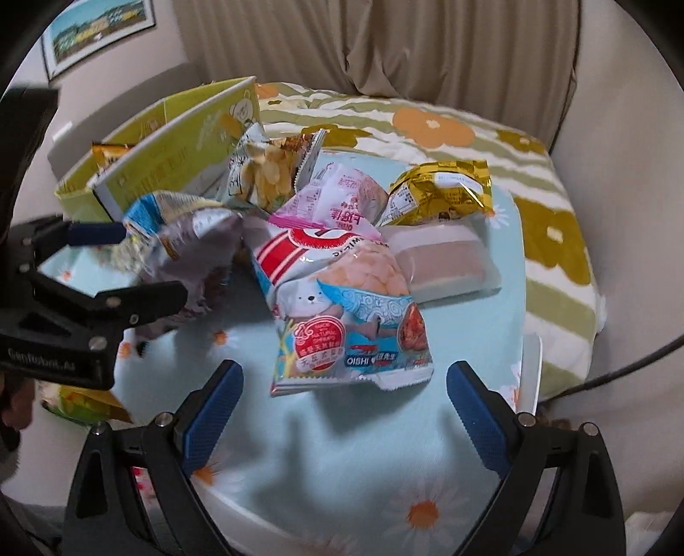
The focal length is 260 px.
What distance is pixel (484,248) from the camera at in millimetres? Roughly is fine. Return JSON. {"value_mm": 198}
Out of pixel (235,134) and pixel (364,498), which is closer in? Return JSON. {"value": "pixel (364,498)"}
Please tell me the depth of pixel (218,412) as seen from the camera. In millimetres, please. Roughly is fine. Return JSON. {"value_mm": 83}
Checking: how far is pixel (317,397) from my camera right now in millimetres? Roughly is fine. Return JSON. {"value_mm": 169}
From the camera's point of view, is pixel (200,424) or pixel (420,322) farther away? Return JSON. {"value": "pixel (420,322)"}
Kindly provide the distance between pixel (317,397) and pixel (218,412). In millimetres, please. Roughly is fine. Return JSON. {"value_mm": 95}
